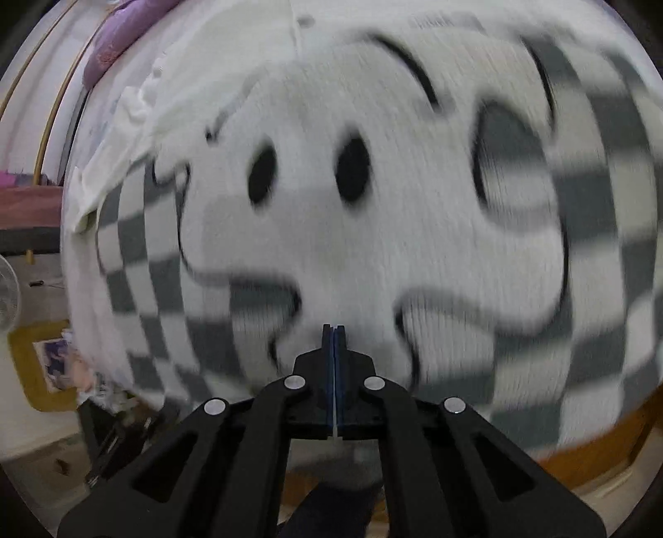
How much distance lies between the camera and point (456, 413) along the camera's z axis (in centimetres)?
6.3

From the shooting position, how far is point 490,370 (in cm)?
11.9

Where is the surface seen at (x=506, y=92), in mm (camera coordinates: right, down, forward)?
(107, -110, 100)

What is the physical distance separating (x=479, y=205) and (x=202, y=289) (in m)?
0.186

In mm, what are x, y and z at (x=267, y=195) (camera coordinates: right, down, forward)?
(-39, -46, 148)

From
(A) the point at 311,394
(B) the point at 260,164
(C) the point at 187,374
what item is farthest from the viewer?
(C) the point at 187,374

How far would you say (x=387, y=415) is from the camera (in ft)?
0.214

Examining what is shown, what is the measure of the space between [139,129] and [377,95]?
0.256m

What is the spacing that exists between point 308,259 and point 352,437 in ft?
0.319

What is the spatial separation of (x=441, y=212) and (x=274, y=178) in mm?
98

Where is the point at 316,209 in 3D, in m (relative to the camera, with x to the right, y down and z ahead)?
(-0.009, -0.034, 0.139)

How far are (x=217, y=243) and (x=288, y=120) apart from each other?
9.5 cm

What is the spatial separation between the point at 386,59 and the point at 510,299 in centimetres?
16.2

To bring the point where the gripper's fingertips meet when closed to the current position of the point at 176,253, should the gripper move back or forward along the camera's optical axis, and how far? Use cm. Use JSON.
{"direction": "forward", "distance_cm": 4.8}

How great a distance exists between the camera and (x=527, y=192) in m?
0.105

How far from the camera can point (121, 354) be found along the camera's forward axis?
0.231 meters

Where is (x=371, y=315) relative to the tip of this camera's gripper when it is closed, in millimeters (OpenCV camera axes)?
(20, -12, 7)

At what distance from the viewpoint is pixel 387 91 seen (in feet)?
0.395

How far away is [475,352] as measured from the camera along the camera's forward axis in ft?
0.397

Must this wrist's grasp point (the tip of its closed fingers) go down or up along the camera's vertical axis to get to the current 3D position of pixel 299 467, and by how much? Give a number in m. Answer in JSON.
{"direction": "down", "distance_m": 0.133}

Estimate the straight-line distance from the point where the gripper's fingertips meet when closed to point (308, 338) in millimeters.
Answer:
24

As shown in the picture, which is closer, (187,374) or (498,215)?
(498,215)

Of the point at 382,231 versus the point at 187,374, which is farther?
the point at 187,374

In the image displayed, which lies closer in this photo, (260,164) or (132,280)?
(260,164)

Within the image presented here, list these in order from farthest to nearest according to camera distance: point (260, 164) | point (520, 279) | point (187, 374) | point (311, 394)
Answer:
point (187, 374) → point (260, 164) → point (520, 279) → point (311, 394)

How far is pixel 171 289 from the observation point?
18.2 centimetres

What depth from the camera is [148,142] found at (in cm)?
18.5
